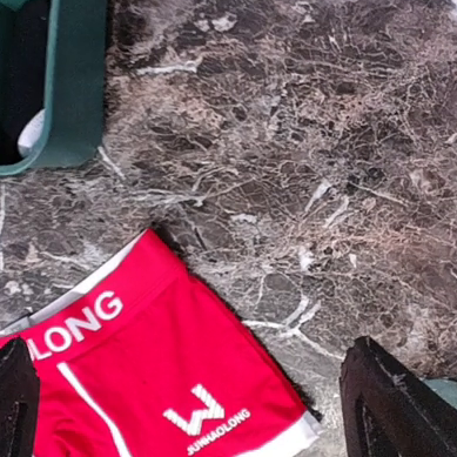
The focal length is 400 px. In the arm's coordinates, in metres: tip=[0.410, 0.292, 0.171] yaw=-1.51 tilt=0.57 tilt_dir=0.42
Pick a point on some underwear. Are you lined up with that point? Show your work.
Underwear: pixel (154, 374)
Going straight down, the gripper lands at: (243, 279)
Offset right in the picture ≈ -0.060 m
Offset up in the picture ≈ -0.071 m
Picture right, in the arm's axes = (cos(yaw), sin(yaw)) = (cos(-1.51), sin(-1.51)) = (0.061, -0.998)
Picture up, in the arm's axes = (-sin(yaw), cos(yaw)) = (0.998, 0.061)
Move = offset right × picture right + offset up × picture up = -0.060 × (0.061, -0.998) + (-0.071) × (0.998, 0.061) = (-0.075, 0.056) m
Target = tip + move = (0.410, 0.292) + (-0.075, 0.056) = (0.335, 0.348) m
Length of the move = √((-0.075)² + 0.056²) = 0.094 m
Lined up (within 0.02 m)? 0.094 ≥ 0.02, so no
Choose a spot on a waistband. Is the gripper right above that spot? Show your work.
Waistband: pixel (109, 297)
Going straight down, the gripper lands at: (243, 279)
Offset right in the picture ≈ -0.092 m
Offset up in the picture ≈ -0.017 m
Picture right, in the arm's axes = (cos(yaw), sin(yaw)) = (cos(-1.51), sin(-1.51)) = (0.061, -0.998)
Picture up, in the arm's axes = (-sin(yaw), cos(yaw)) = (0.998, 0.061)
Move = offset right × picture right + offset up × picture up = -0.092 × (0.061, -0.998) + (-0.017) × (0.998, 0.061) = (-0.023, 0.091) m
Target = tip + move = (0.410, 0.292) + (-0.023, 0.091) = (0.387, 0.383) m
Length of the move = √((-0.023)² + 0.091²) = 0.094 m
Lined up (within 0.02 m)? 0.094 ≥ 0.02, so no
